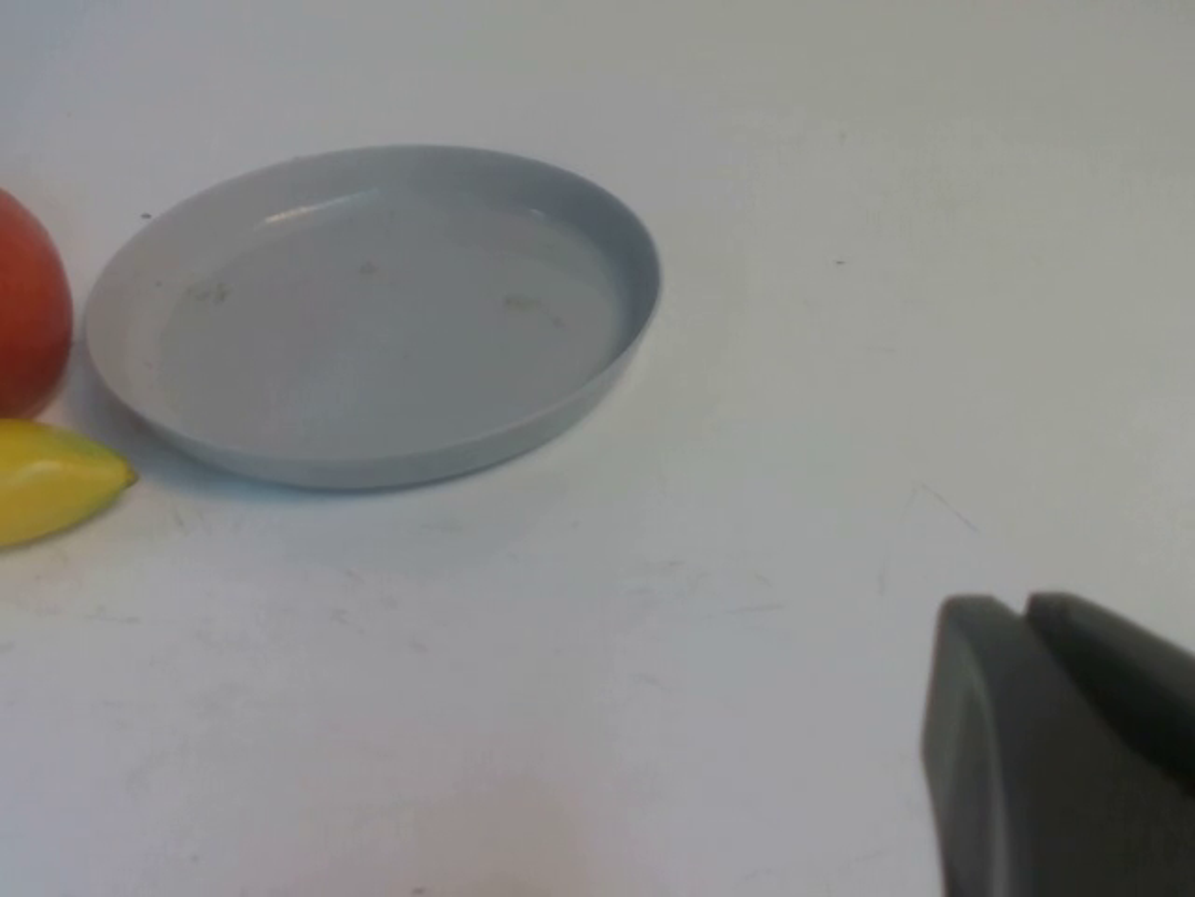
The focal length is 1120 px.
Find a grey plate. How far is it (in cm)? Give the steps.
Pixel: (374, 320)
Edges: (88, 355), (659, 284)
Apparent span = sqrt((659 - 88)^2 + (355 - 284)^2) = 575 px
Physical span: about 18.1 cm
Depth = focal length * physical span / apparent span = 1120 * 18.1 / 575 = 35.3 cm
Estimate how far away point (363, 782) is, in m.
0.251
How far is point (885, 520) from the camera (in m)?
0.311
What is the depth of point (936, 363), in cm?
36.3
